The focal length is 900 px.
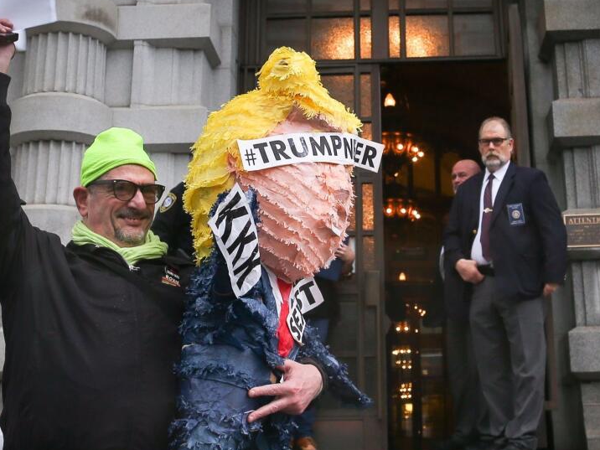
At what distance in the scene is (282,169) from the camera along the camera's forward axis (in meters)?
2.32

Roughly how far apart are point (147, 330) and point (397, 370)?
8.58 metres

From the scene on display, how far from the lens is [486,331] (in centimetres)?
620

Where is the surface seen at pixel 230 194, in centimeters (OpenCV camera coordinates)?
(-17, -7, 223)

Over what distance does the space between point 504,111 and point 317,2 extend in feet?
17.6

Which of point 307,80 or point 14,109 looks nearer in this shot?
point 307,80

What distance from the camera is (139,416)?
2332mm

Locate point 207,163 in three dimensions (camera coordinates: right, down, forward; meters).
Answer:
(-0.25, -0.17, 2.43)

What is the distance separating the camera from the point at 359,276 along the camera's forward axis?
23.9 feet

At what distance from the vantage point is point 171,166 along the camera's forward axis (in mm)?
6874

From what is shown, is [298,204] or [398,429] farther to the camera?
[398,429]

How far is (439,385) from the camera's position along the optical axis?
10.7 metres

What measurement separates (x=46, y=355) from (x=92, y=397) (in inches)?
6.5

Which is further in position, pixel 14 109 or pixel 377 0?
pixel 377 0

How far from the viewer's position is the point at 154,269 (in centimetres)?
264

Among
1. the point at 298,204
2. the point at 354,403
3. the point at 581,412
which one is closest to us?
the point at 298,204

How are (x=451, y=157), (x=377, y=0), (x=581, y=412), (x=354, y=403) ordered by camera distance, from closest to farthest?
1. (x=354, y=403)
2. (x=581, y=412)
3. (x=377, y=0)
4. (x=451, y=157)

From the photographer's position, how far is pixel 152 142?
676 centimetres

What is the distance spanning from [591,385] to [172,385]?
478 centimetres

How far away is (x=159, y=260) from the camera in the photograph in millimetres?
2661

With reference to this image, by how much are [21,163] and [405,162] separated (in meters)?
6.58

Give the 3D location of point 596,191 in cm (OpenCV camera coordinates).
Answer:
(228, -26, 678)

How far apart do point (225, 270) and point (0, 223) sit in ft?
2.02
